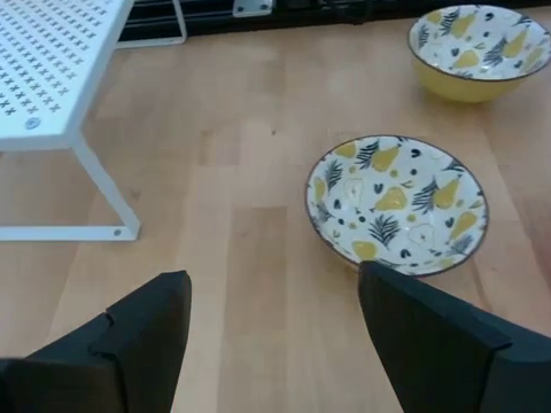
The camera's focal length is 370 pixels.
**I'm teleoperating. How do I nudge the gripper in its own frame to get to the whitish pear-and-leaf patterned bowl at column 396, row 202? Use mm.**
Right: 120 mm, then down: 42 mm, then forward: 192 mm

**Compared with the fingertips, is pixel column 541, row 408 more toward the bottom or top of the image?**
Bottom

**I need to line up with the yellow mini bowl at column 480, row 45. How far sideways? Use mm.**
Right: 239 mm

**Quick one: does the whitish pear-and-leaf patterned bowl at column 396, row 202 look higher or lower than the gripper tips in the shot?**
Higher

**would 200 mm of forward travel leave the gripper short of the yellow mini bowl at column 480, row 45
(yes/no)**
Yes

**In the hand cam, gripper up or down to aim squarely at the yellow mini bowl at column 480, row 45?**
Up

